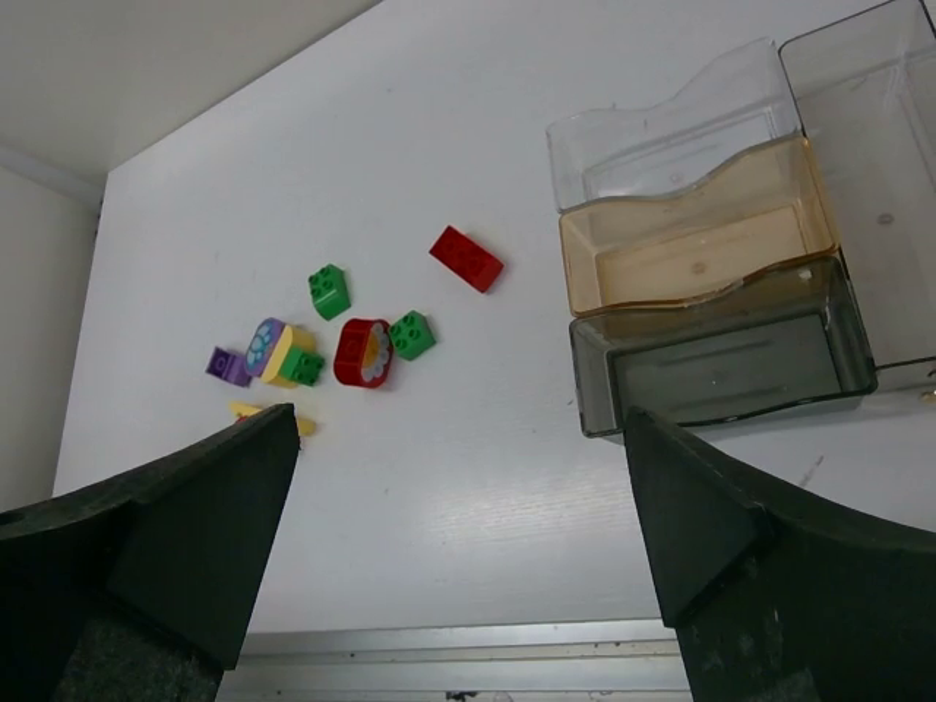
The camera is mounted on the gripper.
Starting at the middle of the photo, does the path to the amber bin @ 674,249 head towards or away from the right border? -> towards
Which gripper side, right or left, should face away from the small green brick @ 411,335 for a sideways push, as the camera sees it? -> right
